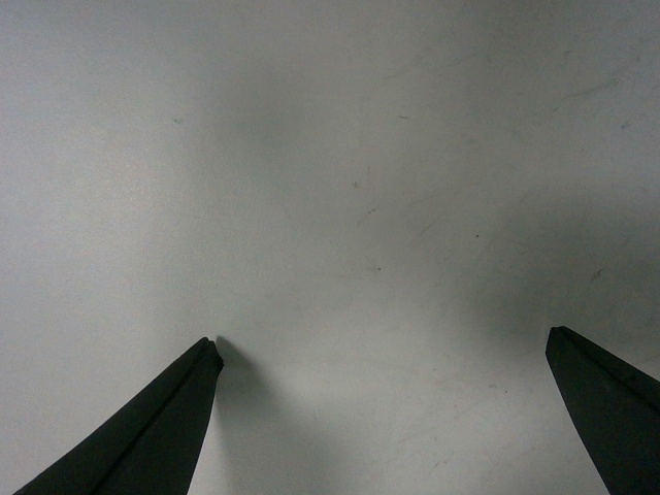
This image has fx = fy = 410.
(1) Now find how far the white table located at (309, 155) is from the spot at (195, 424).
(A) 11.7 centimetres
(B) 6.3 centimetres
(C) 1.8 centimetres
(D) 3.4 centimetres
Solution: B
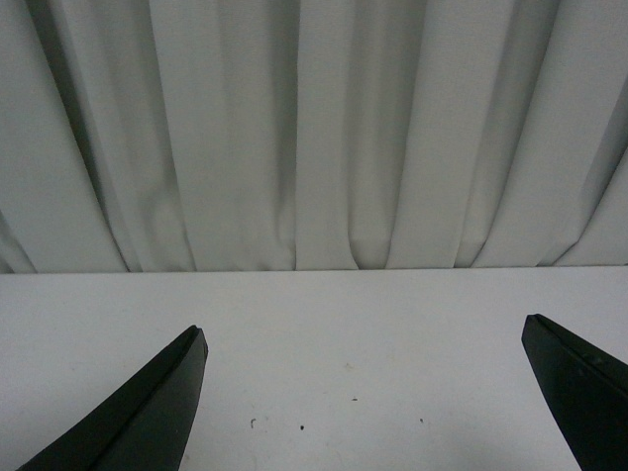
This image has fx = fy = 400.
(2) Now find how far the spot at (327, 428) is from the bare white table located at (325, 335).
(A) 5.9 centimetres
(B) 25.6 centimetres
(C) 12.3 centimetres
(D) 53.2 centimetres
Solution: C
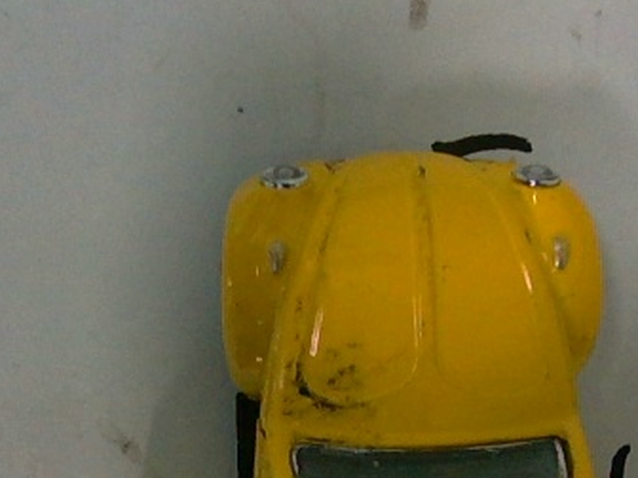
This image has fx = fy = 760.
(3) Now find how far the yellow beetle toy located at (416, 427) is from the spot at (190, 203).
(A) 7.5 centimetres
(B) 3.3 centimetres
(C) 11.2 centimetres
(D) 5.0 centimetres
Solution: D
